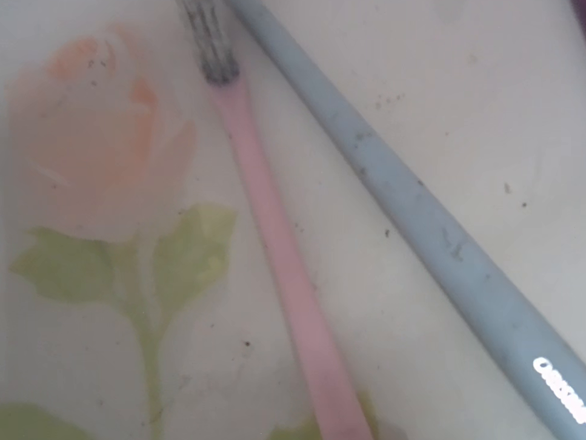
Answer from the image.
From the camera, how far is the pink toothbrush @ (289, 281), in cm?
10.2
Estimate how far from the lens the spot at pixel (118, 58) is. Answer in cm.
11.7
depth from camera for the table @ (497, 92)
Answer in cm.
10.0
